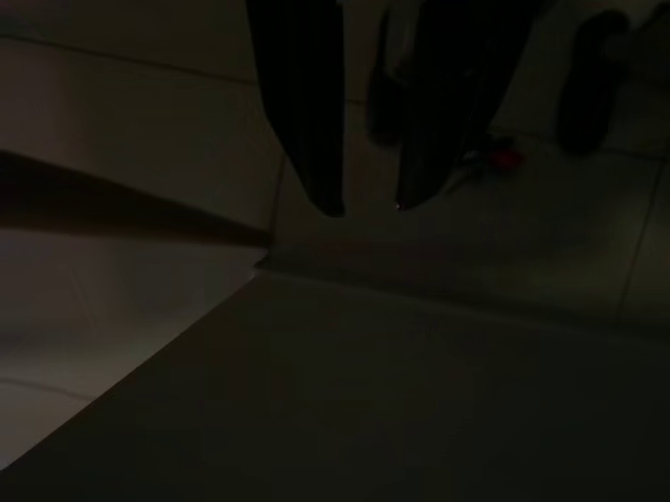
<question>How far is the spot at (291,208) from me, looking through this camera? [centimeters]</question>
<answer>68.8 centimetres.</answer>
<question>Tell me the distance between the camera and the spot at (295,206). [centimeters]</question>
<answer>68.7 centimetres.</answer>
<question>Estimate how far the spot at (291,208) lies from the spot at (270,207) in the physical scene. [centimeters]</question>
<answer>3.5 centimetres.</answer>
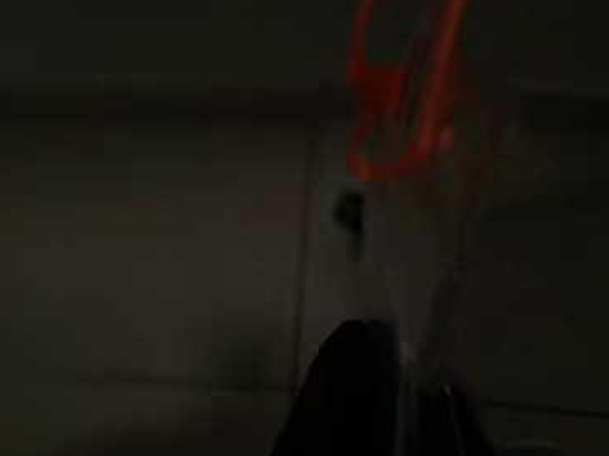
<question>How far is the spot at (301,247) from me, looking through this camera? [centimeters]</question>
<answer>66.9 centimetres.</answer>
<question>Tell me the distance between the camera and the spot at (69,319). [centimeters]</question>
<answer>75.8 centimetres.</answer>
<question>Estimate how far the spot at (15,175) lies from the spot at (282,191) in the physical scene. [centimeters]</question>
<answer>33.1 centimetres.</answer>
